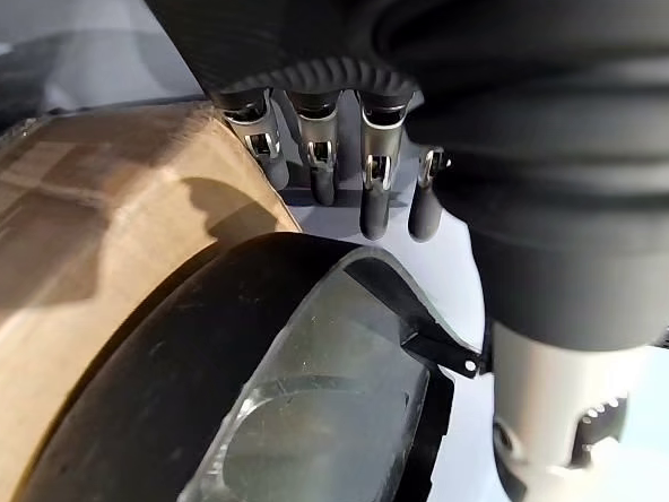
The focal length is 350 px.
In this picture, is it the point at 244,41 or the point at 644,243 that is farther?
the point at 244,41

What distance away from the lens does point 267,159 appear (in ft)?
0.517

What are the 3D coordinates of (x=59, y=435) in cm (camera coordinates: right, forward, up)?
(-7.8, 9.8, -5.2)

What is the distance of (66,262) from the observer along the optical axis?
0.102m

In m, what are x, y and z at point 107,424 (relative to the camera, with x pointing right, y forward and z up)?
(-0.060, 0.092, -0.046)

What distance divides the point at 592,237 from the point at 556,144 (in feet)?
0.051

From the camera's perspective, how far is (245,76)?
0.286ft

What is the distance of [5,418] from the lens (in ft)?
0.308

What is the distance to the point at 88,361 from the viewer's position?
109 mm

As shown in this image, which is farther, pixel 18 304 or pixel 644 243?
pixel 18 304

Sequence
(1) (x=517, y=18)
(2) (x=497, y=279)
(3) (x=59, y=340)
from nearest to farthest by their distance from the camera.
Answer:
(1) (x=517, y=18), (2) (x=497, y=279), (3) (x=59, y=340)

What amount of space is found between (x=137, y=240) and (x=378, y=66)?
0.302 feet

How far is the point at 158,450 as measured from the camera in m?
0.084

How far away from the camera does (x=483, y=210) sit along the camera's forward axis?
62mm

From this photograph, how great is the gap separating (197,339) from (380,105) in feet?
0.309

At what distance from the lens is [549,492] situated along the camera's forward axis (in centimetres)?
8.7

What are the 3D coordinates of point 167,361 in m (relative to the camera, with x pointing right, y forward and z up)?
(-0.047, 0.099, -0.031)

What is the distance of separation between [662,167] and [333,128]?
0.119 m

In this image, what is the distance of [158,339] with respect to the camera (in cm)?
10.4

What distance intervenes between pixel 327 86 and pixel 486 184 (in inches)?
1.90

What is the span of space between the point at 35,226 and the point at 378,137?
12.2cm

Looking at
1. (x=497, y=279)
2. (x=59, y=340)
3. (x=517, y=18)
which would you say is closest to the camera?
(x=517, y=18)
